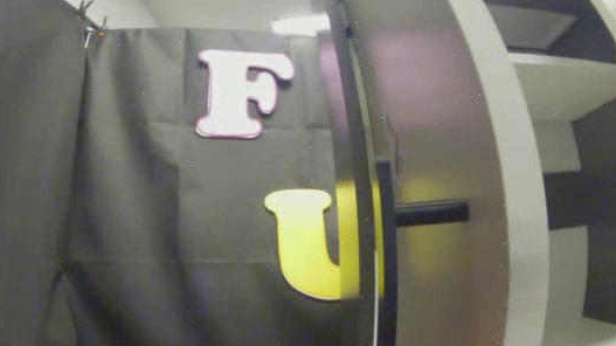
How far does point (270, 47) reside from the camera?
1202 millimetres

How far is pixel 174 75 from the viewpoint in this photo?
3.420ft

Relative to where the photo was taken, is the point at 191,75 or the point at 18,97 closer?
the point at 18,97

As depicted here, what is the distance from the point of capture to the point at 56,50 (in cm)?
83.9

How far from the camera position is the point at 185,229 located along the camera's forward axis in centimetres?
85.9

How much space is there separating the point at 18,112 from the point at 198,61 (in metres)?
0.58

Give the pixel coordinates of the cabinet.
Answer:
(585, 119)

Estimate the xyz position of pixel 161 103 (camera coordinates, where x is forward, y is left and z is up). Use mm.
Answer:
(987, 406, 231)

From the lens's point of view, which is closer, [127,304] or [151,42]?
[127,304]

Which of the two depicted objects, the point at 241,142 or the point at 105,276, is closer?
the point at 105,276

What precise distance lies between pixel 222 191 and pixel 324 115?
16.75 inches

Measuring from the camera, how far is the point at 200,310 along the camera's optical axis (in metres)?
0.79

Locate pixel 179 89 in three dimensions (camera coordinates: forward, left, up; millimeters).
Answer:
(1025, 366, 284)

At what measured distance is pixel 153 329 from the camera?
2.436 feet

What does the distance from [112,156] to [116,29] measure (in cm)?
55.1

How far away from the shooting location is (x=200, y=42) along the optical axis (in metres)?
1.13

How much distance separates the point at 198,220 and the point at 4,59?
0.67m

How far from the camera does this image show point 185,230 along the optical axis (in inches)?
33.76
